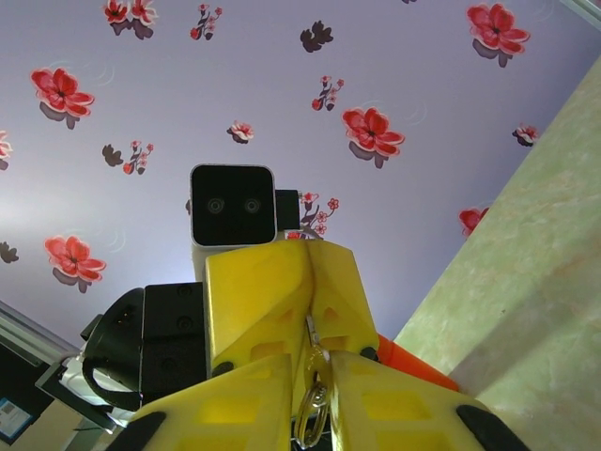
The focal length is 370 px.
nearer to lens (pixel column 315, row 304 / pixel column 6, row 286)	pixel column 315, row 304
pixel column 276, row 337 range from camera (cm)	9.7
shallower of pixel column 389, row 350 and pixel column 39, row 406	pixel column 389, row 350
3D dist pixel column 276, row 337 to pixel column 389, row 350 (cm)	32.4
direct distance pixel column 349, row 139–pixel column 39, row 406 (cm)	82.6
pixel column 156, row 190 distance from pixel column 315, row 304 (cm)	63.6
